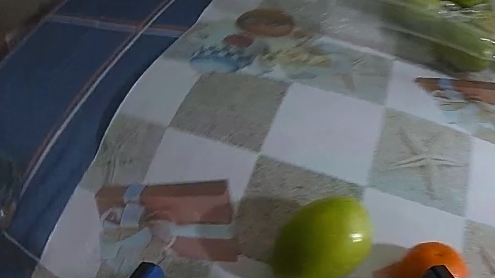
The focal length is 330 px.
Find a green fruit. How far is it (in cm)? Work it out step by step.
Position in the image: (324, 240)
Opposite edges: (273, 253), (370, 229)
Span in pixels = √((370 − 273)² + (253 − 229)²) = 100 px
Actual span ≈ 4.8 cm
Depth = focal length × actual span ÷ span in pixels = 330 × 4.8 ÷ 100 = 15.8 cm
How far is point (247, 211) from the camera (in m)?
0.189
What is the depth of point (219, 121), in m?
0.215
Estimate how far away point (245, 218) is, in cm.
18.6
